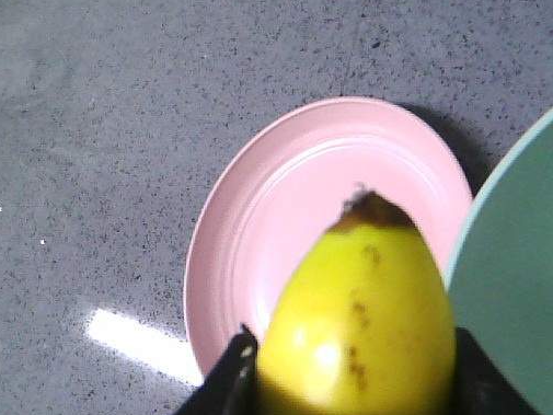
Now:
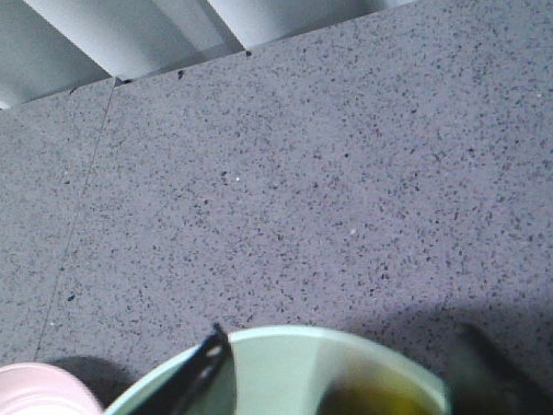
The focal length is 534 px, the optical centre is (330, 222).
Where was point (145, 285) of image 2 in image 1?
[470, 29]
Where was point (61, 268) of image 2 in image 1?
[362, 15]
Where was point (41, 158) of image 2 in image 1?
out of view
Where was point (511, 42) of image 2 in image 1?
out of view
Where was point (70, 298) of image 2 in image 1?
[375, 45]
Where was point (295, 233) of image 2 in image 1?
out of view
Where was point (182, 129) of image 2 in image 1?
out of view
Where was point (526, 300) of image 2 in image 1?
out of view
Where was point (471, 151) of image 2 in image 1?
out of view
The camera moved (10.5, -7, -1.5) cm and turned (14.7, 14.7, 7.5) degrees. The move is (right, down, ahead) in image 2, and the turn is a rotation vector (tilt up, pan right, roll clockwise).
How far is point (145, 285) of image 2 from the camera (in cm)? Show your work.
Same point in image 1: (470, 29)
Lens distortion: small
Without the rotation = (470, 29) rotated by (-14.7, -14.7, -7.5) degrees = (310, 171)
Parallax in x = 310 − 145 = 165 px
Pixels from centre = 310 − 330 = -20 px
Depth = (focal length × move right − pixels from centre × move ahead) ÷ parallax = (534 × 10.5 − (-20) × (-1.5)) ÷ 165 = (5607 − 30) ÷ 165 = 5577 ÷ 165 = 33.8 cm
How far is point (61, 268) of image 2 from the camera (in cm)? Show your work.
Same point in image 1: (362, 15)
Lens distortion: small
Without the rotation = (362, 15) rotated by (-14.7, -14.7, -7.5) degrees = (208, 165)
Parallax in x = 208 − 61 = 147 px
Pixels from centre = 208 − 330 = -122 px
Depth = (focal length × move right − pixels from centre × move ahead) ÷ parallax = (534 × 10.5 − (-122) × (-1.5)) ÷ 147 = (5607 − 183) ÷ 147 = 5424 ÷ 147 = 36.9 cm
